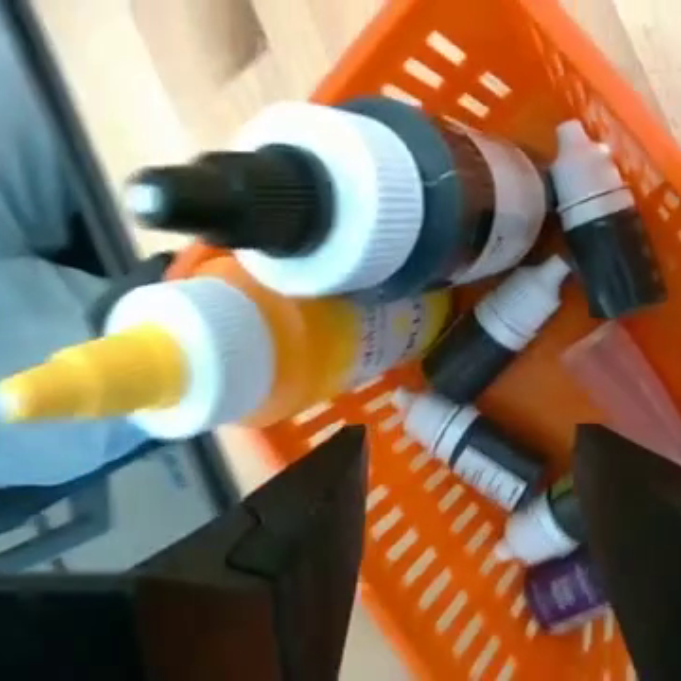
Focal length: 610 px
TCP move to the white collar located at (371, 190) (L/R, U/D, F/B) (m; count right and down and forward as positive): [-0.017, -0.044, +0.007]
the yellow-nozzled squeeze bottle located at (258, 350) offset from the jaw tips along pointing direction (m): 0.007
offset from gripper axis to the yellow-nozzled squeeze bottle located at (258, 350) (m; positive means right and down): [-0.038, -0.016]
